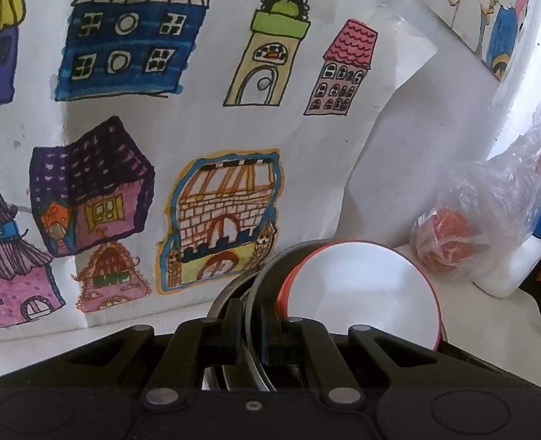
Find how much deeper the spot at (333, 121) is than the spot at (149, 139) in this image. Measure in cm. Roughly is fine. Write numbers in words.
Six centimetres.
Compared with the spot at (287, 58), is the spot at (487, 305) closer to the camera? Answer yes or no.
No.
Is the spot at (326, 280) or the spot at (341, 386) the nearer one?
The spot at (341, 386).
